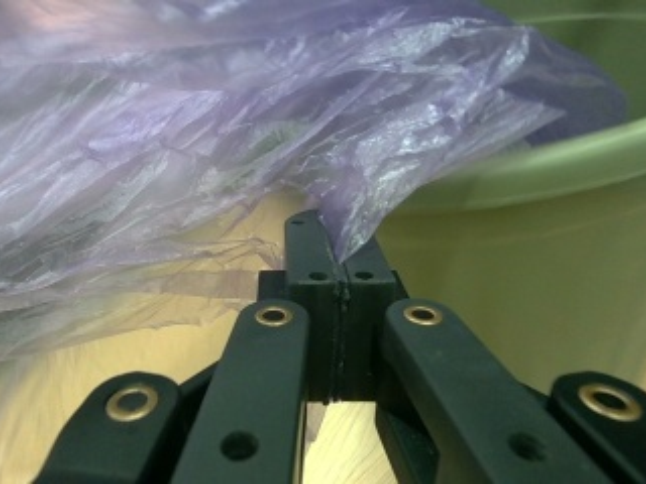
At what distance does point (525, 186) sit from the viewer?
122mm

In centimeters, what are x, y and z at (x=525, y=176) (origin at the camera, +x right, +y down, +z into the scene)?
(5.4, -1.7, 12.1)

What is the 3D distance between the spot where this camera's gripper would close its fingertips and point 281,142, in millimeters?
58

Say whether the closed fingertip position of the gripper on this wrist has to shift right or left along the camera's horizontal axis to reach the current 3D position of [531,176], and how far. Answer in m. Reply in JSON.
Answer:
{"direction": "right", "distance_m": 0.054}

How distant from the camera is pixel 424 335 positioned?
7.3 cm

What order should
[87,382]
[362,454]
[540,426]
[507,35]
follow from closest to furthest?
[540,426], [507,35], [362,454], [87,382]

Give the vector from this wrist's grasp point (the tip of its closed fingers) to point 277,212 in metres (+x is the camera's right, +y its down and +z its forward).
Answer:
(-0.017, -0.013, 0.045)

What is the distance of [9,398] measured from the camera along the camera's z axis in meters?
0.356

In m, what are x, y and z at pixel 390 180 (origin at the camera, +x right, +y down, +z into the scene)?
(0.018, -0.017, 0.121)

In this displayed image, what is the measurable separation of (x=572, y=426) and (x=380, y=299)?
0.037 meters

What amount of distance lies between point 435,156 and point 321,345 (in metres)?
0.066

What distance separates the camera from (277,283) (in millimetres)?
96

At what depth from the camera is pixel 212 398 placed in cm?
5.8

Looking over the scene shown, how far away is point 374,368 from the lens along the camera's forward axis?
0.296ft

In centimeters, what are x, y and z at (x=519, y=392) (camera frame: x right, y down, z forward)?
(2.6, 2.0, 6.1)

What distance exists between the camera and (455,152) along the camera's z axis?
0.411 ft

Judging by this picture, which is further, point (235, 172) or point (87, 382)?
point (87, 382)

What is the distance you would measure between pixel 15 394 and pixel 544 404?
1.418ft

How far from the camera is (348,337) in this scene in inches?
3.49

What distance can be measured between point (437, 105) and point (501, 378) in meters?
0.099

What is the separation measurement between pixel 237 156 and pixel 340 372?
0.324ft

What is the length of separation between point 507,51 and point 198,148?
116 mm

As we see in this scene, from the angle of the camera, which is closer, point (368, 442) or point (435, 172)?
point (435, 172)

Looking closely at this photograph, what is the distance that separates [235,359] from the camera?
66 millimetres

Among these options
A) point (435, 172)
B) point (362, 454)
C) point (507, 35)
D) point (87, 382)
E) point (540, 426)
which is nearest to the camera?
point (540, 426)

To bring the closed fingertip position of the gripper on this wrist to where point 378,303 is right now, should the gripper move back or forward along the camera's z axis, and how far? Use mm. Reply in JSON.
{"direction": "back", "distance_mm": 24}

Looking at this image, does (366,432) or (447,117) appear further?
(366,432)
